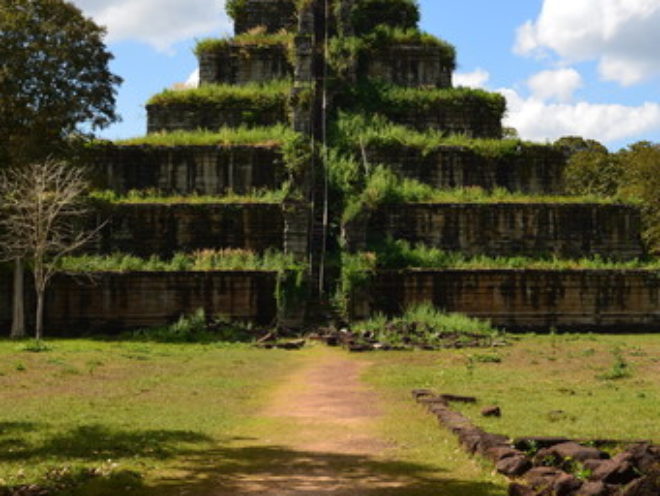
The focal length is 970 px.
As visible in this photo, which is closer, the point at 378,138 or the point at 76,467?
the point at 76,467

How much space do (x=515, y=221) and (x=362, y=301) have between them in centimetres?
772

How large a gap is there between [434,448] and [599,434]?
75.0 inches

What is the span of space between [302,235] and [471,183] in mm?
7777

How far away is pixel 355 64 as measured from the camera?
4434 centimetres

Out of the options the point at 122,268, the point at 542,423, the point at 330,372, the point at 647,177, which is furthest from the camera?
the point at 647,177

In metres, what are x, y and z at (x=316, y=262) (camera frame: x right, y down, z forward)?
(-0.43, 0.54, 35.56)

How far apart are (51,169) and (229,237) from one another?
21.4 ft

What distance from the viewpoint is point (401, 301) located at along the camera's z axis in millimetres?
33255

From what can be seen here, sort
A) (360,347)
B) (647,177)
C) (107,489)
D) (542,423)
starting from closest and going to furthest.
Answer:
(107,489) < (542,423) < (360,347) < (647,177)

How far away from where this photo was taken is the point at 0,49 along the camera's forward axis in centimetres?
3415

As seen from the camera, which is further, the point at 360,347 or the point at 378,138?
the point at 378,138

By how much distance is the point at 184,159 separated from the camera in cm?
3832

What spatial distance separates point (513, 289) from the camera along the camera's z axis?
1329 inches

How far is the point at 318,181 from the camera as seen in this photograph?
128 feet

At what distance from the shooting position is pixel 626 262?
35.9 m

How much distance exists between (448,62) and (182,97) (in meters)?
12.2

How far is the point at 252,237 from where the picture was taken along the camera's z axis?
117 feet

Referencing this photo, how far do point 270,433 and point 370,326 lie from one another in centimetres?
1845

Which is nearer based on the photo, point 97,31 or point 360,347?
point 360,347

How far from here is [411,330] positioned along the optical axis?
29287 millimetres

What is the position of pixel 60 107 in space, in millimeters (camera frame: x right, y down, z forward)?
(-9411, -4946, 35283)

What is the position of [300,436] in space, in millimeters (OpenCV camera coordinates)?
(-343, 2382, 12205)
